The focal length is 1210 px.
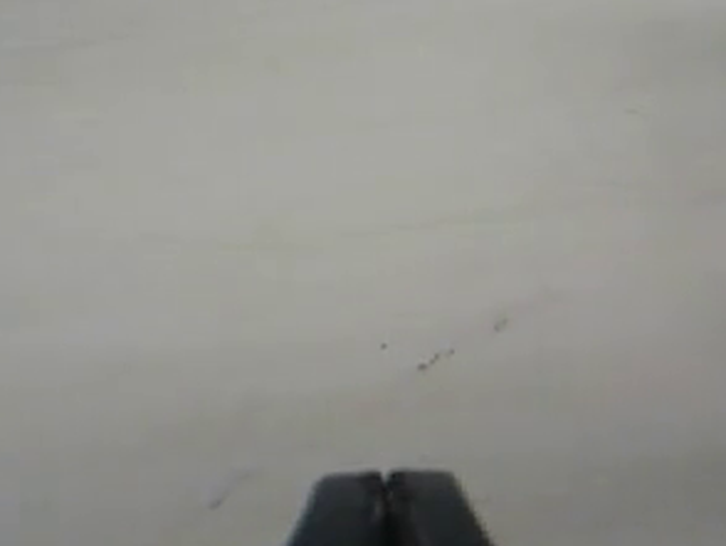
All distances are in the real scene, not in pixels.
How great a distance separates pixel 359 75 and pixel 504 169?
0.10 metres

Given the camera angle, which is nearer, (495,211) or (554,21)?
(495,211)

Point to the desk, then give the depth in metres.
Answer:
(82, 196), 0.481 metres

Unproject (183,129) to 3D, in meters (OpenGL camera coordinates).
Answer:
(-0.075, 0.060, -0.510)

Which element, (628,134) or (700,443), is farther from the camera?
(628,134)

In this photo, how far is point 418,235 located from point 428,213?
14mm

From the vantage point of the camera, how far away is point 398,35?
0.55 metres

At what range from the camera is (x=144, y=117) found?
52.2 centimetres

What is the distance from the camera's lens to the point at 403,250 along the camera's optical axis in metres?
0.42

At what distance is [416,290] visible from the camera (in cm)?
40.3

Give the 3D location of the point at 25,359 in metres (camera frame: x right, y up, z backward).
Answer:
(-0.112, -0.029, -0.408)

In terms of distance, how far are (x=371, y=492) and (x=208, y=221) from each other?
1.148 ft

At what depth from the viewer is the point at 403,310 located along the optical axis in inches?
15.60

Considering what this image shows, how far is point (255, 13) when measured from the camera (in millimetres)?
586

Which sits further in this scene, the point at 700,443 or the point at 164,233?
the point at 164,233

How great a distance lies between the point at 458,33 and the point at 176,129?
0.436ft

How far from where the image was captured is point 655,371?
35.6 cm

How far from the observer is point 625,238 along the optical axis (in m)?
0.41
